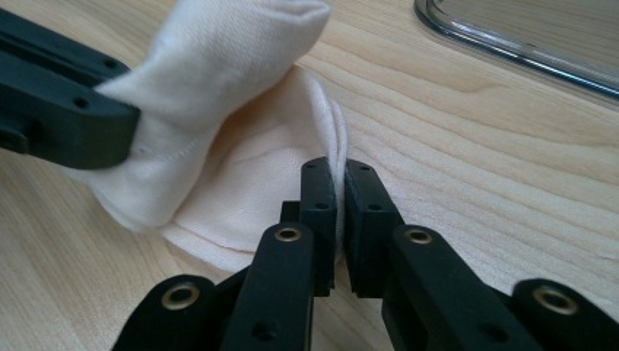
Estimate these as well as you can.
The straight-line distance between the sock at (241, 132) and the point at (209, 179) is 0.021 m.
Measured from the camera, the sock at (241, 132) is 0.118 m away.
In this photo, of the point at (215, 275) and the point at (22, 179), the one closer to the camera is the point at (215, 275).
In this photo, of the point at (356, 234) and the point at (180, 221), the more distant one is the point at (180, 221).
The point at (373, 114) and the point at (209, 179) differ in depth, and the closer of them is the point at (209, 179).
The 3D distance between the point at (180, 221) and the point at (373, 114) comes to 0.086 m.
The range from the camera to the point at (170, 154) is 0.081 m.
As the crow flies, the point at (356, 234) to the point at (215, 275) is 0.046 m.
